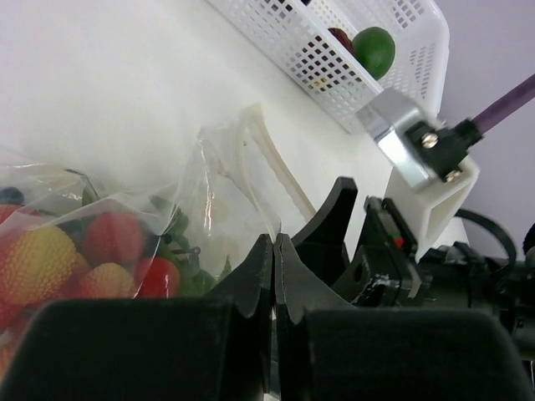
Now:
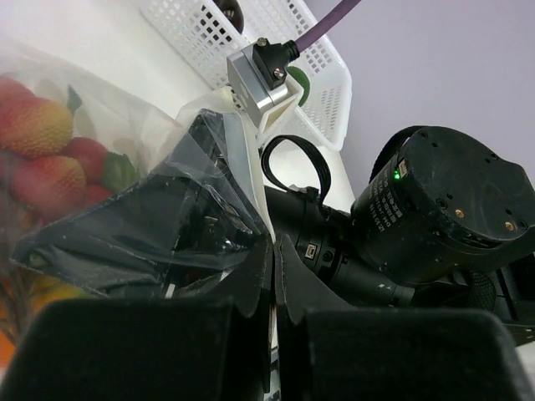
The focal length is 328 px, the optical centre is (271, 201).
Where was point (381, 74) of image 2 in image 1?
[491, 17]
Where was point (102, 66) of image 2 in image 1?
[166, 67]
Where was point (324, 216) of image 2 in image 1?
moved
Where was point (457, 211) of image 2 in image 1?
out of view
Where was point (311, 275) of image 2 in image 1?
on the gripper
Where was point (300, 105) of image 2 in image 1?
[383, 74]
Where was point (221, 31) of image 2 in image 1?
[288, 8]
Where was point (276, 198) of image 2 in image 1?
moved
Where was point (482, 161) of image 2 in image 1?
moved
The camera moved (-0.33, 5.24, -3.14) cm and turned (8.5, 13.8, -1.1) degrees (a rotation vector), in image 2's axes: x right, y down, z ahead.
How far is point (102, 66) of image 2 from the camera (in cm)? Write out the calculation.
In image 1: (166, 67)
Lens distortion: small
With the camera's turn undone = (166, 67) rotated by (-8.5, -13.8, 1.1) degrees = (80, 107)
Parallax in y = 107 - 66 = 41 px
Pixels from centre = 107 - 201 = -94 px
Depth = (focal length * move down - pixels from centre * move ahead) / parallax = (328 * 5.24 - (-94) * (-3.14)) / 41 = (1718.72 - 295.16) / 41 = 1423.56 / 41 = 34.7 cm
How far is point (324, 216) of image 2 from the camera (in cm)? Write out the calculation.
In image 1: it moved, so can't triangulate
Estimated depth ≈ 18.4 cm
